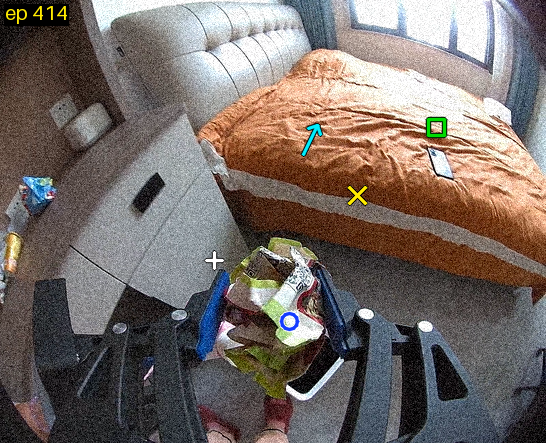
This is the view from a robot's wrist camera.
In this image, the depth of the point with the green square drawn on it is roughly 62.8cm.
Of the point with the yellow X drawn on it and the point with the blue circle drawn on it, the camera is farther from the point with the yellow X drawn on it.
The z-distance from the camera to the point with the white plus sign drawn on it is 60.4cm.
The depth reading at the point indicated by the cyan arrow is 69.4cm.
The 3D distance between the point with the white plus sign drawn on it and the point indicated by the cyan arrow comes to 58.4cm.
